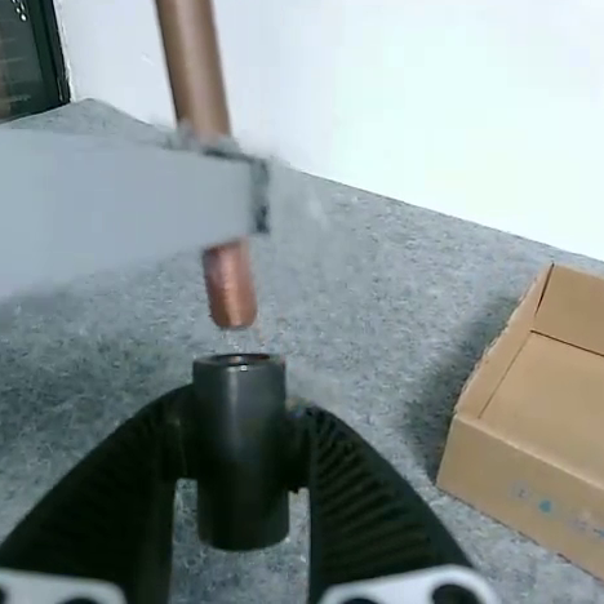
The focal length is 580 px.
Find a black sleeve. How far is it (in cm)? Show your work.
Location: (236, 469)
Endpoints: (200, 453), (289, 449)
Span in pixels = √((289 - 200)² + (453 - 449)²) = 89 px
True span ≈ 1.7 cm
Depth = focal length · true span / span in pixels = 580 · 1.7 / 89 = 11.1 cm
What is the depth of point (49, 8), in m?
0.69
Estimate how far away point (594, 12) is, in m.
0.38
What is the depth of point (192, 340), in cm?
37.0
